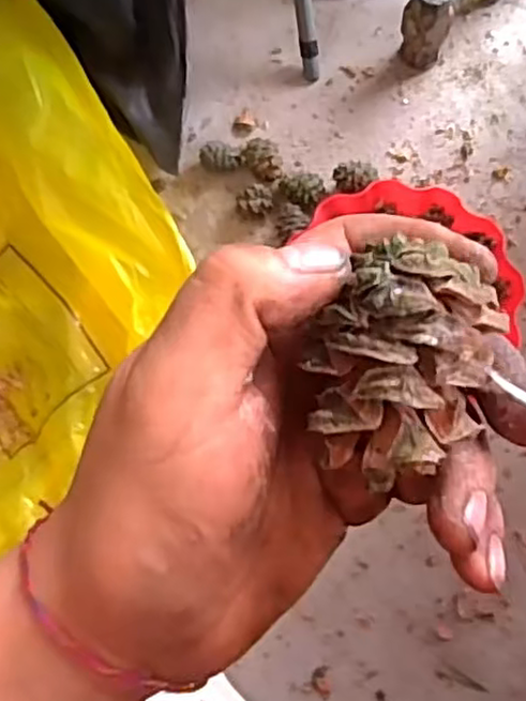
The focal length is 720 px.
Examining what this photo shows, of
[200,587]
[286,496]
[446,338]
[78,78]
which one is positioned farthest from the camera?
[78,78]

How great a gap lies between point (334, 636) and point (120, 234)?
431 mm

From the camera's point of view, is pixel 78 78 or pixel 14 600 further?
pixel 78 78

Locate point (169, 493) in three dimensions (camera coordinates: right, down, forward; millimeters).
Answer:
(-20, 30, 166)

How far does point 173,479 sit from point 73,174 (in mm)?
596

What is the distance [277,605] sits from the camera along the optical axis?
0.216 metres

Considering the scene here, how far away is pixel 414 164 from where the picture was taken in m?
0.751

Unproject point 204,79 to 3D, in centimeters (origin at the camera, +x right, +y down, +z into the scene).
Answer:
(-6.7, -30.8, 79.5)

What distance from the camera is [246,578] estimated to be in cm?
20.2

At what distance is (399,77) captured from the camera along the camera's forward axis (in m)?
0.767

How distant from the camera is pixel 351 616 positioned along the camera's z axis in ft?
2.353

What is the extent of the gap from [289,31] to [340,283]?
2.323 ft

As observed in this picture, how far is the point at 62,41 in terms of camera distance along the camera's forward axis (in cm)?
72.6

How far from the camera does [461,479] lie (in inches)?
7.37

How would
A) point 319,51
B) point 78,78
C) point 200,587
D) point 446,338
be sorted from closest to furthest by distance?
point 446,338
point 200,587
point 78,78
point 319,51

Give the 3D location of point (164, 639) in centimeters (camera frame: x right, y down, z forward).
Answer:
(-2.2, 6.7, 18.6)

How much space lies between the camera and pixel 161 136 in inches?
29.05

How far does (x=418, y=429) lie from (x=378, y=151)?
25.18 inches

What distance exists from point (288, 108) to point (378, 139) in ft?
0.354

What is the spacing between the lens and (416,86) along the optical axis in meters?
0.764

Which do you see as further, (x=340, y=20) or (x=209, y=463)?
(x=340, y=20)

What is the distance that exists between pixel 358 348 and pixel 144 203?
574 millimetres

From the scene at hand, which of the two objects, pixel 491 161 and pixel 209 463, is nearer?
pixel 209 463
